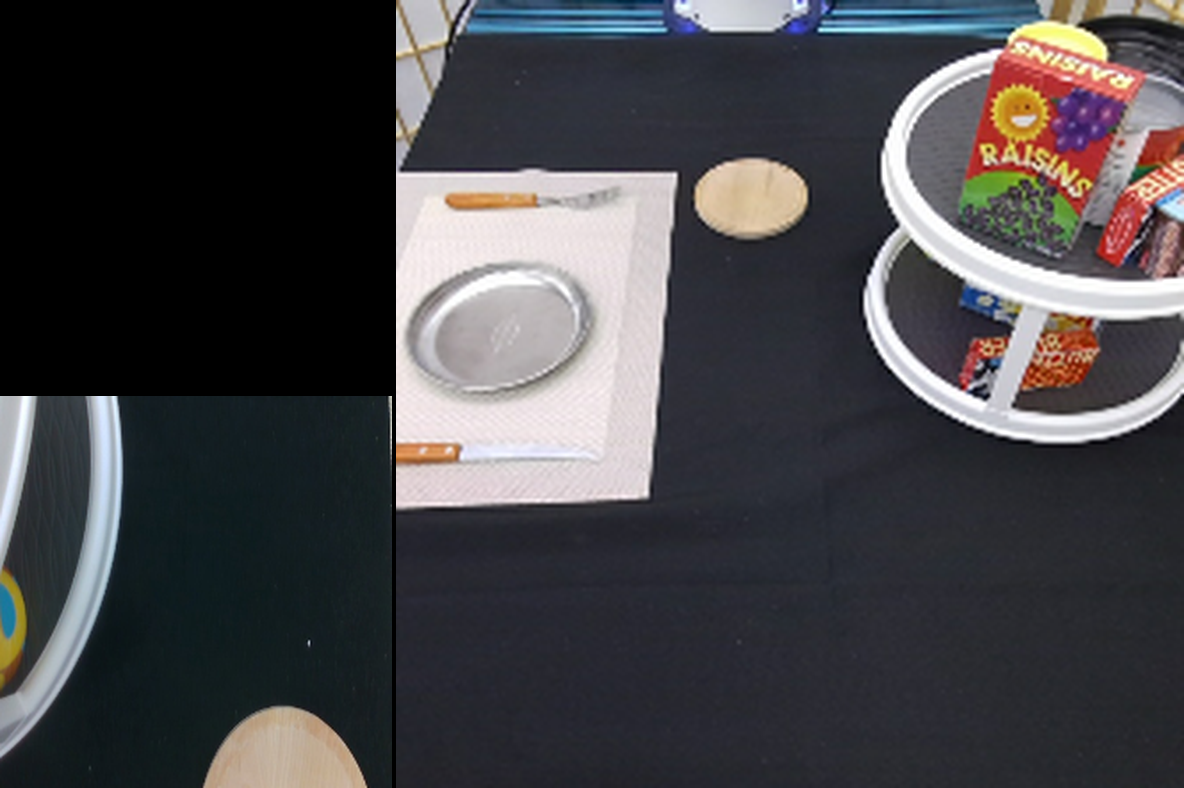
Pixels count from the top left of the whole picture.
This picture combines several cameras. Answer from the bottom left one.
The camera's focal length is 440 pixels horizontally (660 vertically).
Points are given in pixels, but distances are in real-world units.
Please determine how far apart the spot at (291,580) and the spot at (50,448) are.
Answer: 19.3 cm
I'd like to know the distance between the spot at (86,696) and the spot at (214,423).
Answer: 17.1 cm
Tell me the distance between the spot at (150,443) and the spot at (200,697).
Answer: 13.7 cm
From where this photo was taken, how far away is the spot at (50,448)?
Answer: 32.9 cm
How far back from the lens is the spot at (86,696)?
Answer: 33.7 cm
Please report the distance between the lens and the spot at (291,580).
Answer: 33.7 cm
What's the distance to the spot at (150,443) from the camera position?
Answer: 34.0 cm
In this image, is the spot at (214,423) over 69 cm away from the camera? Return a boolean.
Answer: false
